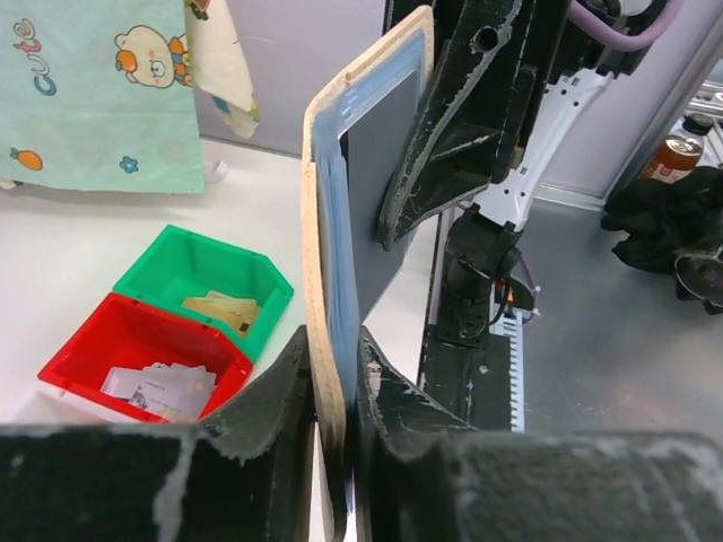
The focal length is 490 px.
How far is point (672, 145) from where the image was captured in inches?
32.58

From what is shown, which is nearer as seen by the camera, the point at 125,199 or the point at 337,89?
the point at 337,89

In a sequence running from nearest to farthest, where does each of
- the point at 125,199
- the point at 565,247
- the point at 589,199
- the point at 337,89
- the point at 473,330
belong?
the point at 337,89, the point at 473,330, the point at 125,199, the point at 565,247, the point at 589,199

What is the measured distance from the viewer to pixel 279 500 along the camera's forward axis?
0.061 metres

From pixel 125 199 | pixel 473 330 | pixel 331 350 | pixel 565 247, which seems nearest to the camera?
pixel 331 350

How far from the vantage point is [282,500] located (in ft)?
0.210

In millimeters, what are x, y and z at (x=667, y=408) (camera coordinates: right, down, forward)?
(385, 173, 630)

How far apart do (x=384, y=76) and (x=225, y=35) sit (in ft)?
1.698

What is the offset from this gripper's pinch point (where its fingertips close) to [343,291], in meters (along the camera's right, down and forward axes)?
(0.005, -0.014, -0.037)

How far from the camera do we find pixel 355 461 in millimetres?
107

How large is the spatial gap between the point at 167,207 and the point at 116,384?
12.41 inches

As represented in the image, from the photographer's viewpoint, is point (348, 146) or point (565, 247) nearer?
point (348, 146)

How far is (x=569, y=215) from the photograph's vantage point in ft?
2.839

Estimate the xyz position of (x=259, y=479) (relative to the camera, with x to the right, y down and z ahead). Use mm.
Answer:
(-10, 20, 47)

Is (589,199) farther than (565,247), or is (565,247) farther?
(589,199)

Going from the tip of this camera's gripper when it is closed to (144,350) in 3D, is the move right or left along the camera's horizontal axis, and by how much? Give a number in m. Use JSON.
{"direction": "left", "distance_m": 0.255}

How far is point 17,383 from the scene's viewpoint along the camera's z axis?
1.763 feet

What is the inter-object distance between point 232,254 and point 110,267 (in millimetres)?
193

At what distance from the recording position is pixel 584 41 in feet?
0.958

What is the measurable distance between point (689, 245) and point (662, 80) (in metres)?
0.254

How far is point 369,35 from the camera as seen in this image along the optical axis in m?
0.775

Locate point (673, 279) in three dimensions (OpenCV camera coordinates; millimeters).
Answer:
(491, 14, 788)

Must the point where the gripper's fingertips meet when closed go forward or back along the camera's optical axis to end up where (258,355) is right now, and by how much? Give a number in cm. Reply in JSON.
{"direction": "forward", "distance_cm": 42.0}

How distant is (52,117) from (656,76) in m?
0.849

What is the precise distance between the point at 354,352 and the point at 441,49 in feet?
0.408

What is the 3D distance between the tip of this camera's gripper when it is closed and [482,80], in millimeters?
119

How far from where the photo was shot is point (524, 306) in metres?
0.705
